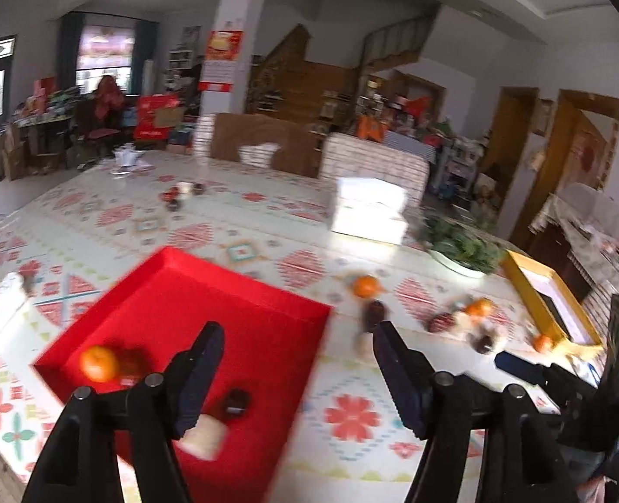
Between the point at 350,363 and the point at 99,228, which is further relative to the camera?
the point at 99,228

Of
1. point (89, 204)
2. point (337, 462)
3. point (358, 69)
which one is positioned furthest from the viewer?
point (358, 69)

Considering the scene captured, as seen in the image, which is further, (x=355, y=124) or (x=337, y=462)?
(x=355, y=124)

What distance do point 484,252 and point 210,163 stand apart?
0.729 meters

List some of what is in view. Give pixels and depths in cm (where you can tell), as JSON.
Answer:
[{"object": "red tray", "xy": [171, 279], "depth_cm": 30.1}, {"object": "yellow box", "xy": [544, 297]}, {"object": "pale block", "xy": [205, 437], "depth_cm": 14.5}, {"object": "dark date", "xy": [374, 313], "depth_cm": 29.4}, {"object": "white tissue box", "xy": [368, 211], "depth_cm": 47.2}, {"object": "small dark fruit", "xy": [237, 401], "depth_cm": 18.1}]

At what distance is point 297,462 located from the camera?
16.5 centimetres

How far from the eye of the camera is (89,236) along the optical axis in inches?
12.98

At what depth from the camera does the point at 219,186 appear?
575 millimetres

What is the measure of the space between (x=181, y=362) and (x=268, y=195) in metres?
0.527

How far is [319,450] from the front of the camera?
0.178 meters

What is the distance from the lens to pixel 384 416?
0.700ft

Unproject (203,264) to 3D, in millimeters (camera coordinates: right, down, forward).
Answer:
(-125, 15, 298)

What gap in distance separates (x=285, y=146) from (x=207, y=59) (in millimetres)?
1998

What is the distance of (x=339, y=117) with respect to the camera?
120.25 inches

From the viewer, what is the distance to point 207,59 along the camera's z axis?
193.0cm

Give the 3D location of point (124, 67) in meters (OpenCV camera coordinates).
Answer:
(-3.861, -3.958, 3.624)

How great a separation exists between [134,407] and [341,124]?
3.399 m

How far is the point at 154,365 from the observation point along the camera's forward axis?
7.99 inches
